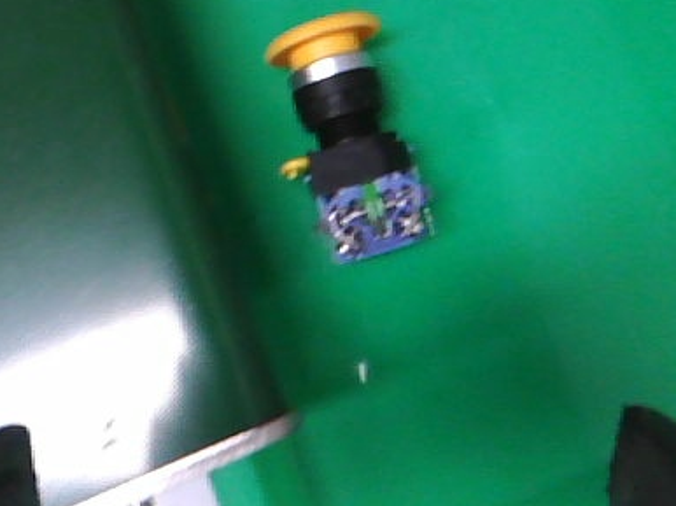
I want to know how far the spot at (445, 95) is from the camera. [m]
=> 0.305 meters or so.
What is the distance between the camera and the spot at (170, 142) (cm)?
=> Roughly 23.8 centimeters from the viewpoint.
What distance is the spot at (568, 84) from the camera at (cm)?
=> Estimated at 31.0 centimeters.
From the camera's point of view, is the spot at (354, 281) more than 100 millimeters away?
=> yes
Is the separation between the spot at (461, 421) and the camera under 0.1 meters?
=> no
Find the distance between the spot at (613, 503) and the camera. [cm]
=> That's 11.7 centimeters.
